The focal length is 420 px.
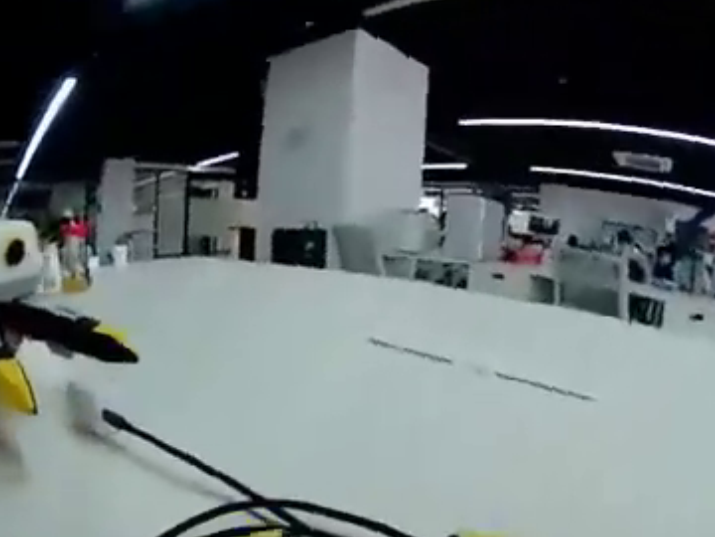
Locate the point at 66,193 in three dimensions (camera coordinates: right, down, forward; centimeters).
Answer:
(-461.3, -145.5, 552.0)

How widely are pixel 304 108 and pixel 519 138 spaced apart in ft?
11.533

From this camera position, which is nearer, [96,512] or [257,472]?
[96,512]

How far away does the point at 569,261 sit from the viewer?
6.567 feet

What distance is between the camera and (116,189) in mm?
6028

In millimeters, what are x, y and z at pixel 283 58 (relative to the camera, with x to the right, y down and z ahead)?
(-708, -2062, 3669)

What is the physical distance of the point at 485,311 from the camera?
0.802 metres

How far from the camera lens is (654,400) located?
14.10 inches

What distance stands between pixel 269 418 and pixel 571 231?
239.06 inches

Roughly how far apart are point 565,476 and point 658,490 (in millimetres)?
72

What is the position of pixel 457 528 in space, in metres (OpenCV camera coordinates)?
(0.052, 0.131, 0.181)

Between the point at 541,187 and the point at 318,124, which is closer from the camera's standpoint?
the point at 318,124

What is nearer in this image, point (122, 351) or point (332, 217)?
point (122, 351)

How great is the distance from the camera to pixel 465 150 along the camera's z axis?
19.228 ft

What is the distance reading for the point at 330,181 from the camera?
3.321m

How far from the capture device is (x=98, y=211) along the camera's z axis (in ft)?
19.038

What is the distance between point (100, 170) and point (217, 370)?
283.09 inches

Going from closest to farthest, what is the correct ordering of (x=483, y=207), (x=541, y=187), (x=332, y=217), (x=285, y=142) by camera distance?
(x=483, y=207) < (x=332, y=217) < (x=285, y=142) < (x=541, y=187)

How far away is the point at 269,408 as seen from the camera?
0.322 meters

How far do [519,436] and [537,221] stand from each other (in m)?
5.924

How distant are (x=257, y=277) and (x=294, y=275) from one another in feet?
0.426

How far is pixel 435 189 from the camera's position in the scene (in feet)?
19.202

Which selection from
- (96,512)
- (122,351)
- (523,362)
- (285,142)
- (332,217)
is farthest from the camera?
(285,142)
